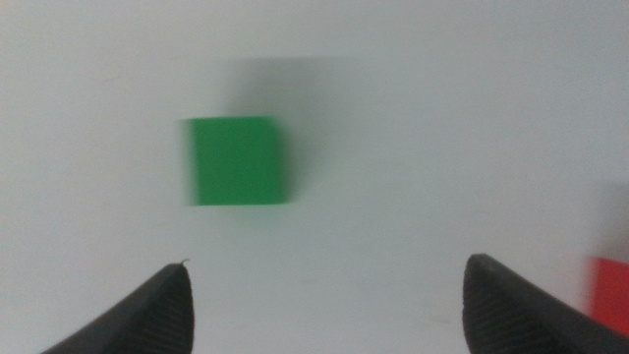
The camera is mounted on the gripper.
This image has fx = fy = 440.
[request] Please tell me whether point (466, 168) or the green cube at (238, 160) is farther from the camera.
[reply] point (466, 168)
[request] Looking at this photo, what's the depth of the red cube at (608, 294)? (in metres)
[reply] roughly 0.261 metres
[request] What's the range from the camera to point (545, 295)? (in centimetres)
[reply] roughly 9.3 centimetres
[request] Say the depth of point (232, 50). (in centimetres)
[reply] roughly 29.6 centimetres
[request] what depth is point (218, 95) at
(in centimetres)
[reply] roughly 29.6 centimetres
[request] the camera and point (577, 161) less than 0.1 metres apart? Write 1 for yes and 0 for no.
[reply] 0
